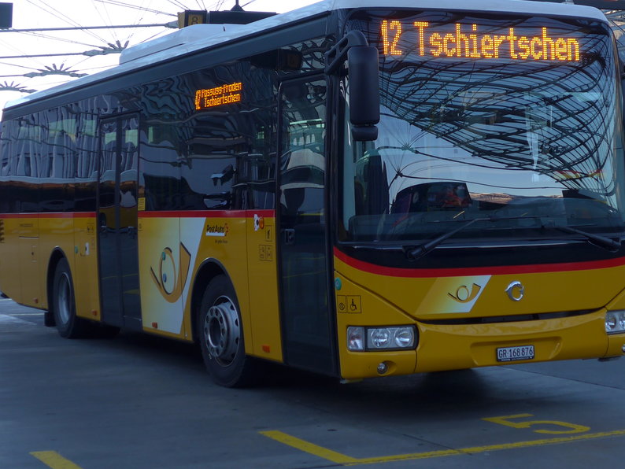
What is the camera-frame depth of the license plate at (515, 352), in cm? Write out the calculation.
Edge pixels: (496, 355), (534, 352)
Physical span parallel to the image plane: about 27.2 cm
Span in pixels = sqrt((534 - 496)^2 + (355 - 352)^2) = 38 px
Focal length: about 1420 px
Distance = focal length * physical span / span in pixels = 1420 * 27.2 / 38 = 1016.4 cm
